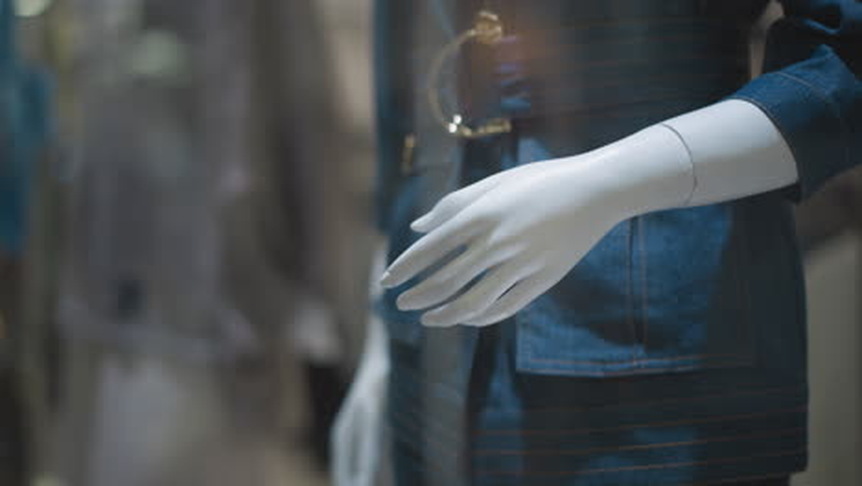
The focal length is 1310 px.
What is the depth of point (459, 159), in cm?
95.2
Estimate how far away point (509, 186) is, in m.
0.84
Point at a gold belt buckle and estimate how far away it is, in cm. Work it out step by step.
Pixel: (455, 122)
Opposite edges: (459, 137), (479, 11)
Apparent size = sqrt((479 - 459)^2 + (137 - 11)^2) = 128 px
True size: about 9.0 cm
Distance = focal length * true size / apparent size = 1310 * 9.0 / 128 = 92.1 cm
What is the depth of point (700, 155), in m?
0.84
